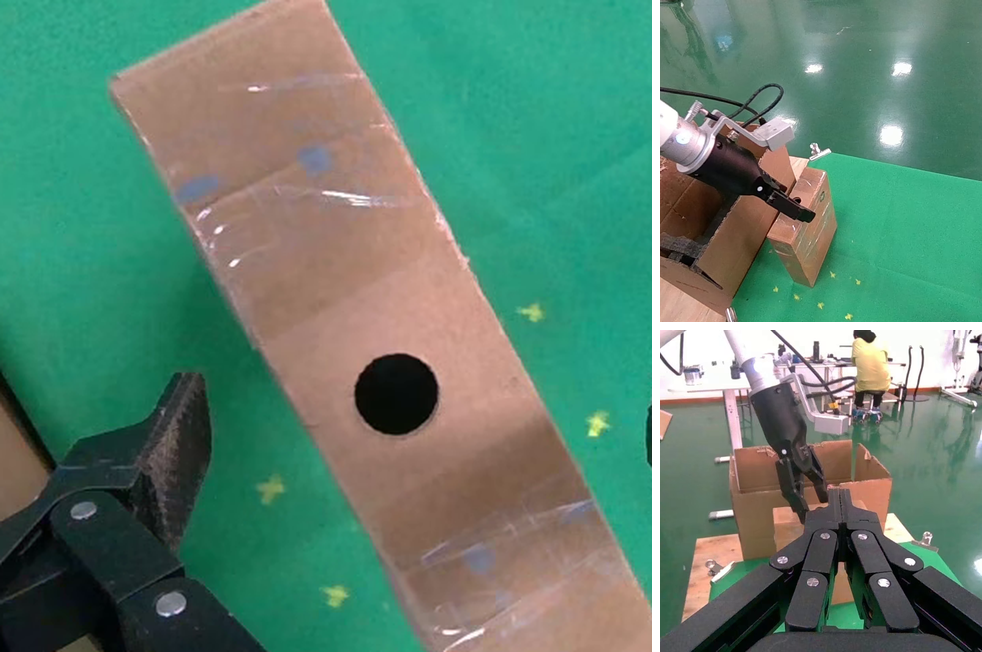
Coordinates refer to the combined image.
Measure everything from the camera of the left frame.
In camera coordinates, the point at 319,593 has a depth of 39.4 centimetres.
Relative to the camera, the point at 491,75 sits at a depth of 39.4 centimetres.
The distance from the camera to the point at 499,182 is 39.6 centimetres.
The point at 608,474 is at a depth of 40.6 centimetres.
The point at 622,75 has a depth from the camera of 41.0 centimetres.
